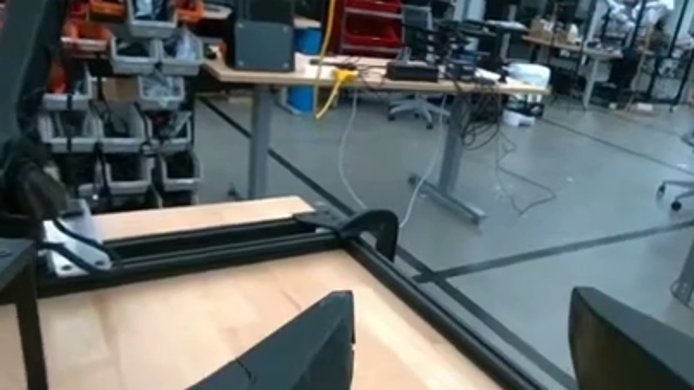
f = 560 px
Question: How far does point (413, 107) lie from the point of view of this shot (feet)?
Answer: The depth is 16.5 feet.

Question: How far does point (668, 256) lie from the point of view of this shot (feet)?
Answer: The depth is 9.4 feet.

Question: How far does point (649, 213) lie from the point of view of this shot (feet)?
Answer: The depth is 11.4 feet.

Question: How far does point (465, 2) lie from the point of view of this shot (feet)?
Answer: The depth is 18.0 feet.

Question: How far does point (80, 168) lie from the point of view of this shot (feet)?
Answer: The depth is 6.9 feet.

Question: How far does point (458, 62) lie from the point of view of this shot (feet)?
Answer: The depth is 9.4 feet.

